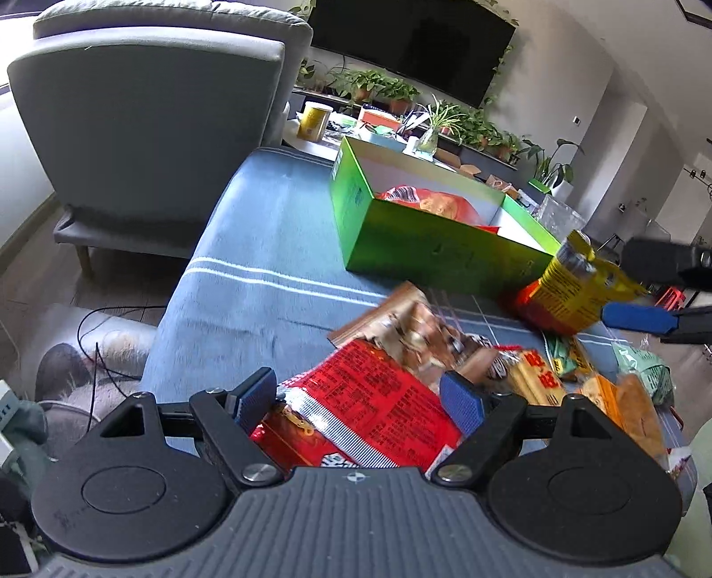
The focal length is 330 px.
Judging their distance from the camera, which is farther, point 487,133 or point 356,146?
point 487,133

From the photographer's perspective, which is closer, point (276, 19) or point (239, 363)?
point (239, 363)

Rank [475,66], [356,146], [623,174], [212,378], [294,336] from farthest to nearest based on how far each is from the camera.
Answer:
[623,174]
[475,66]
[356,146]
[294,336]
[212,378]

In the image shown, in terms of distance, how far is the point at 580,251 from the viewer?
211 mm

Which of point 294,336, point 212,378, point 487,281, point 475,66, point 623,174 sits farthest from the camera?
point 623,174

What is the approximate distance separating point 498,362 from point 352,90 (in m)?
2.381

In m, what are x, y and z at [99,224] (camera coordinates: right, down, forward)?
(-0.648, -0.188, 0.644)

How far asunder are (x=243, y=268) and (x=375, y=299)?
0.327ft

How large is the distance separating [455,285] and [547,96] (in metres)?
3.277

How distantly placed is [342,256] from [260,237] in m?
0.070

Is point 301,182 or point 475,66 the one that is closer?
point 301,182

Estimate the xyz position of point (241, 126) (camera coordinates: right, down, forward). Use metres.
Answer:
(-0.189, -0.286, 0.478)

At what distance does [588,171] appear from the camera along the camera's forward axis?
126.28 inches

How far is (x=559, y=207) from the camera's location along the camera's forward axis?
435 millimetres

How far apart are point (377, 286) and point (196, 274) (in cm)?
13.7

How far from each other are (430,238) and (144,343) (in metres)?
0.669

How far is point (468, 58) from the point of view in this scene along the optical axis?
6.710ft

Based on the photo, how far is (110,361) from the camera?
0.574 m

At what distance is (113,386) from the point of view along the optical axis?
0.553m

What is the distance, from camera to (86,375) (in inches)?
20.89

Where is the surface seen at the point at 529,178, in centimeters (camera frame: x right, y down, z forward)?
(165.4, -115.0, 272.5)

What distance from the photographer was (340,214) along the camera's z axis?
31.5 cm

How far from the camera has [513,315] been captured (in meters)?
0.309
